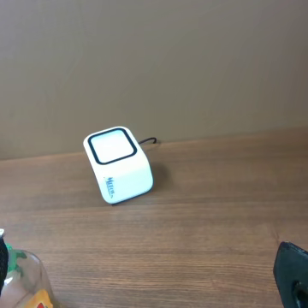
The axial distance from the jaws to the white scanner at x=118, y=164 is 33 centimetres.
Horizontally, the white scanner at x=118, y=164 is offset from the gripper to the left.
